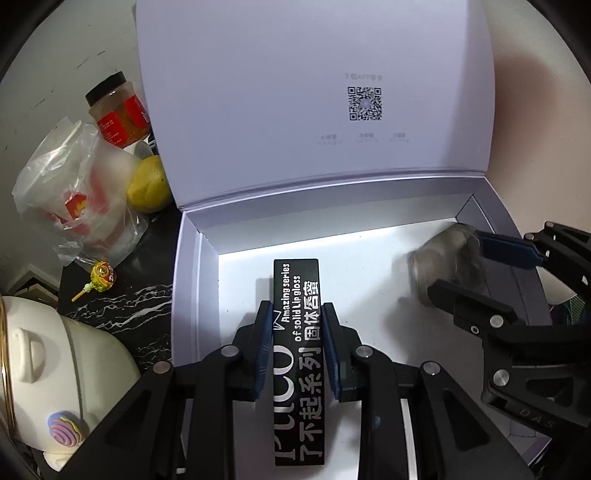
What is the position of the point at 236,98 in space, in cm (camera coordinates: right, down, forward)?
(-2.8, -7.3, 8.9)

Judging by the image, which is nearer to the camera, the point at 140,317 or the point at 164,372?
the point at 164,372

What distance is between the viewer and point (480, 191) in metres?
0.130

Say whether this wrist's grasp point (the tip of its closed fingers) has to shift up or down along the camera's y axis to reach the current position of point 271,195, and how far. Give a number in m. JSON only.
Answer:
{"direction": "up", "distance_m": 0.068}

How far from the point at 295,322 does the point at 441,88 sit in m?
0.155

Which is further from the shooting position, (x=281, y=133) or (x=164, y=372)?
(x=281, y=133)

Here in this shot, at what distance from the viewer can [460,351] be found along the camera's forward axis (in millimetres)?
121

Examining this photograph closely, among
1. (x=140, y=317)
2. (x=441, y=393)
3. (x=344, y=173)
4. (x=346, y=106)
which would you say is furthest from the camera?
(x=140, y=317)

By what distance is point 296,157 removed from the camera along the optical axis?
0.118 metres

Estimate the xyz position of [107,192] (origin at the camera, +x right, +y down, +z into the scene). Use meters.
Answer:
(-0.159, -0.049, 0.139)

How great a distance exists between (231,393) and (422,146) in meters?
0.157

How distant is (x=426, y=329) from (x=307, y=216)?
11.6 centimetres

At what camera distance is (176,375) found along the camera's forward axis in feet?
0.207

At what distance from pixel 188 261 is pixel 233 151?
0.217 ft

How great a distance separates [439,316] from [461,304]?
0.198 ft

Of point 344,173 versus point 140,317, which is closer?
point 344,173

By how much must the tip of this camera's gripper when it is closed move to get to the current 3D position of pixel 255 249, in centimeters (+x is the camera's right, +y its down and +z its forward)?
(-2.9, -3.5, 3.8)

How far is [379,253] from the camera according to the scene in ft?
0.528

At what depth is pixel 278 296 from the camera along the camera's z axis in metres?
0.122

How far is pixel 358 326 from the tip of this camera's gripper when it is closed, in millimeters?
46

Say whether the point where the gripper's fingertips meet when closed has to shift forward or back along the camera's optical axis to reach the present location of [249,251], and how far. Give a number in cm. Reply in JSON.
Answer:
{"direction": "forward", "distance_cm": 3.7}

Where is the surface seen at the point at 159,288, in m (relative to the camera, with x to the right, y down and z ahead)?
(-0.113, 0.033, 0.164)

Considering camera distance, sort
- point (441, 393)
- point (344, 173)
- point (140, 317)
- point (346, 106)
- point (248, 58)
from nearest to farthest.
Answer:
point (441, 393), point (248, 58), point (346, 106), point (344, 173), point (140, 317)

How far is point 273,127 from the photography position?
10.3cm

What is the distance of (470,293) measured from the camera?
0.277 feet

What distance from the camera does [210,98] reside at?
86mm

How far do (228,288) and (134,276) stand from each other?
10.2 cm
